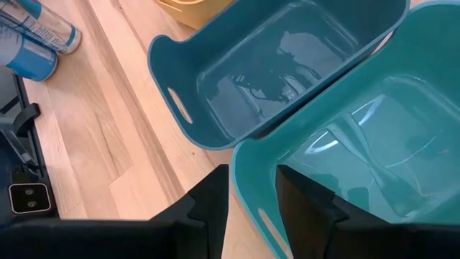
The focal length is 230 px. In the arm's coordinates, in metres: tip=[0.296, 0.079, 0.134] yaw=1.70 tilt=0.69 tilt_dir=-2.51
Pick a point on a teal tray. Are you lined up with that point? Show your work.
Teal tray: pixel (247, 155)
Going straight down, the gripper lands at: (291, 179)
Error right in the picture ≈ -0.028 m
Error up in the picture ≈ 0.018 m
Picture right, in the arm's axes = (cos(yaw), sin(yaw)) = (cos(1.70), sin(1.70)) = (-0.129, 0.992)
Picture up, in the arm's axes = (-sin(yaw), cos(yaw)) = (-0.992, -0.129)
Move = error right × picture right + error up × picture up = -0.028 × (-0.129, 0.992) + 0.018 × (-0.992, -0.129) = (-0.014, -0.030) m
New position = tip + move = (0.296, 0.079) + (-0.014, -0.030) = (0.282, 0.049) m
Length of the move = √((-0.014)² + (-0.030)²) = 0.033 m
Lined up (within 0.02 m)? 0.033 ≥ 0.02, so no
